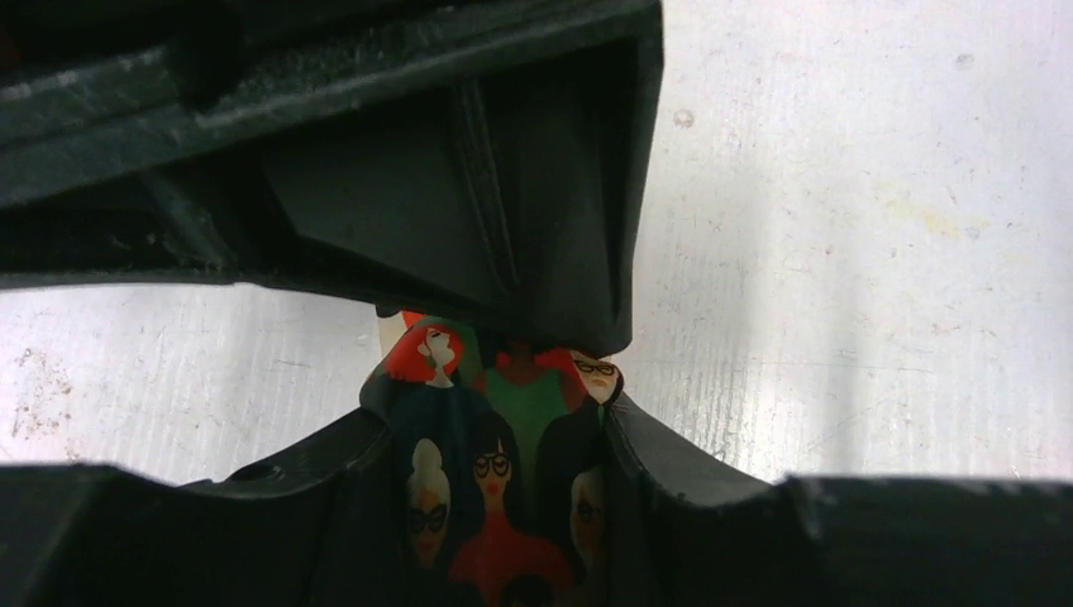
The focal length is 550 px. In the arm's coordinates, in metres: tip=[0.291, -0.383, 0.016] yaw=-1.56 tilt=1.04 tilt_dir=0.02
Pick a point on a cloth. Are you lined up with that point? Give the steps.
Cloth: at (490, 404)
Spot straight below the gripper: (514, 372)
Offset right in the picture ≈ -0.001 m
Offset up in the picture ≈ -0.008 m
Picture right, in the arm's axes = (cos(yaw), sin(yaw)) = (cos(-1.56), sin(-1.56)) = (0.011, -1.000)
Picture up, in the arm's axes = (-sin(yaw), cos(yaw)) = (1.000, 0.011)
Move = offset right * picture right + offset up * picture up = -0.001 * (0.011, -1.000) + (-0.008) * (1.000, 0.011) = (-0.008, 0.001) m
Goal = tip + move = (0.291, -0.383) + (-0.008, 0.001) = (0.283, -0.382) m
Length of the move = sqrt((-0.008)^2 + 0.001^2) = 0.008 m
Lined up (within 0.02 m)? 0.008 < 0.02, so yes
